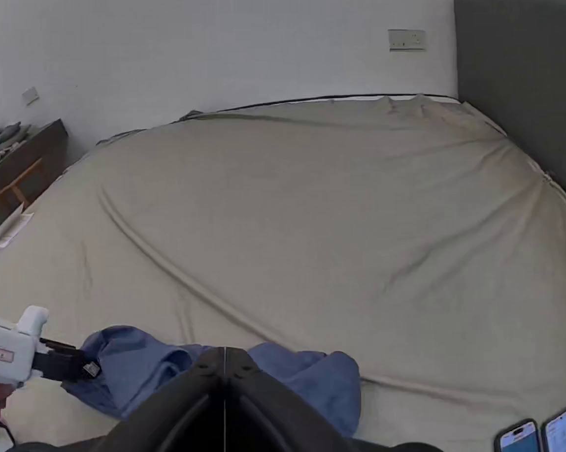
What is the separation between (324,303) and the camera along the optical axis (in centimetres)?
42.3

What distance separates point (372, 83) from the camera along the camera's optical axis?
46.15 inches

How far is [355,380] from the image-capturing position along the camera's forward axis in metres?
0.29

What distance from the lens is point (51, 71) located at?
1113 mm

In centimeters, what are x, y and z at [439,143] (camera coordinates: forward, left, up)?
(76.2, -48.3, 24.5)

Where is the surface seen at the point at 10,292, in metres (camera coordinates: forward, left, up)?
(0.505, 0.747, -0.186)

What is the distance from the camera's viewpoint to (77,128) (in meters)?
1.39

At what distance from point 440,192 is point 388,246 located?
0.741 feet

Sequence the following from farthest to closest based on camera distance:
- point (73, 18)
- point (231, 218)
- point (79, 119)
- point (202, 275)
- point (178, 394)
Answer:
point (79, 119) > point (73, 18) > point (231, 218) > point (202, 275) > point (178, 394)

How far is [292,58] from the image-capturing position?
1128mm

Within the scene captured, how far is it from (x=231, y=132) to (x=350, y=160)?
1.688 ft

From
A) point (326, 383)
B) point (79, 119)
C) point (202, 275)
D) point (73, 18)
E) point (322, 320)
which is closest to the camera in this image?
point (326, 383)

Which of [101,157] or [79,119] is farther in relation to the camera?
[79,119]

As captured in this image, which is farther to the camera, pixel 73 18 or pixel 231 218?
pixel 73 18

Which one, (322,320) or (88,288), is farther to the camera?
(88,288)

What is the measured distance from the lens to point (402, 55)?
1.06 m

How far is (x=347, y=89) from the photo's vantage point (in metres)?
1.21

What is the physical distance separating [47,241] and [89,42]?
45.13 inches

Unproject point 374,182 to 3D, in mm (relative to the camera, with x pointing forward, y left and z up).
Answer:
(648, -219, 102)

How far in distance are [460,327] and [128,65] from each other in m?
1.64

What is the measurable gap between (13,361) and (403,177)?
805 millimetres

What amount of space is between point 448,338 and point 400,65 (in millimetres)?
1191

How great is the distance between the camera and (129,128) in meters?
1.40
